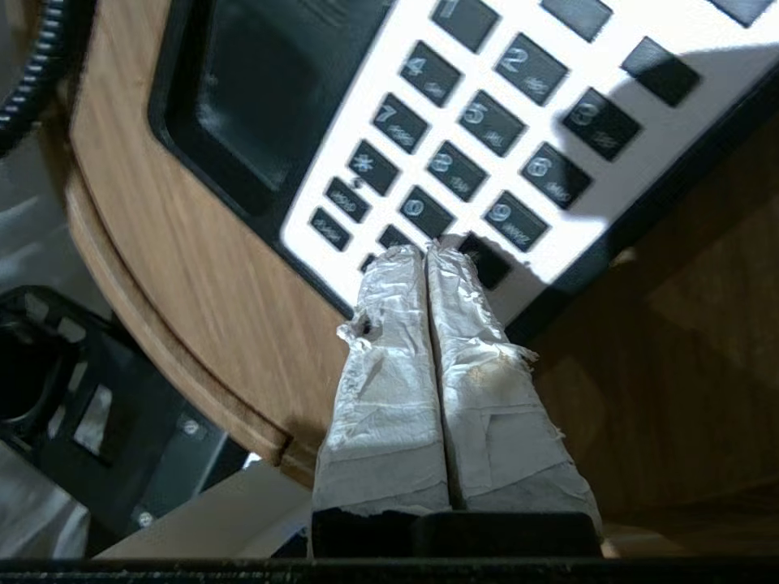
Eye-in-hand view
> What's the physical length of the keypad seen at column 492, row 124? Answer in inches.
0.5 inches
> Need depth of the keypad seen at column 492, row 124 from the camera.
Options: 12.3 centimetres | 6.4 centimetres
12.3 centimetres
